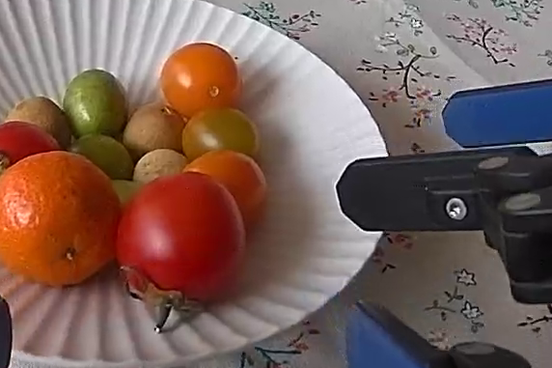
<question>If the gripper fingers can only open to 0.77 inches, is the red tomato @ (181, 227) too wide to fit between them?</question>
<answer>Yes</answer>
<question>Please say which way the red tomato @ (181, 227) must be moved horizontally for it to be centred in this photo.</question>
<answer>Right</answer>
